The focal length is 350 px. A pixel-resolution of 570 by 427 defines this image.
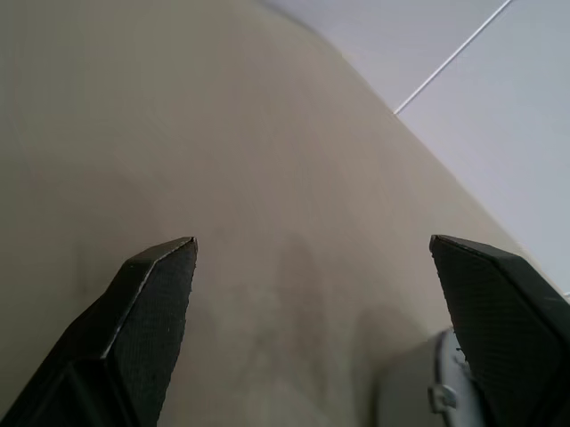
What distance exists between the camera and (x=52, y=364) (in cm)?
5.6

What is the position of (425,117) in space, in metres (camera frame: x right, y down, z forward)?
(0.234, -0.160, 0.581)

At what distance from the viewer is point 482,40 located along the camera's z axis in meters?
0.525

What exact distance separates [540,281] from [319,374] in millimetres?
82

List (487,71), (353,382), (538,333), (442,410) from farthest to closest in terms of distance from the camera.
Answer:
(487,71), (353,382), (442,410), (538,333)

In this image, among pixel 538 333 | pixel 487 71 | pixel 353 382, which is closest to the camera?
pixel 538 333

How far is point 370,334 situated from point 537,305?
0.341 feet

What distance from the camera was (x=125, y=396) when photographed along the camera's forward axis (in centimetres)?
6.1

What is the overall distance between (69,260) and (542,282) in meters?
0.106

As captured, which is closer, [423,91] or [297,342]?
[297,342]

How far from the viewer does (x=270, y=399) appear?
0.106 m

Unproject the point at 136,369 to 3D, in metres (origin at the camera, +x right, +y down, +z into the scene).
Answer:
(-0.028, 0.029, 0.065)

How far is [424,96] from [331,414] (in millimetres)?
570

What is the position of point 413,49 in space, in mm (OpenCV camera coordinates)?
(211, -270, 569)

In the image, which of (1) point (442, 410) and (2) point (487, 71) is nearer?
(1) point (442, 410)

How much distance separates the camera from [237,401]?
9.7 centimetres

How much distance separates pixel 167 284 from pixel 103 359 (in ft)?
0.081

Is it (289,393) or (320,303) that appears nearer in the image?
(289,393)

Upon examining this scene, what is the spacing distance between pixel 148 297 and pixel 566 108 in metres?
0.622

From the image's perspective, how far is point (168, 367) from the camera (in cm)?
7.8

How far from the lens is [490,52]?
52.3 cm

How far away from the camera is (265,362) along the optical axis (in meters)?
0.114

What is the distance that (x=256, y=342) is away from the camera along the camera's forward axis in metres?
0.116
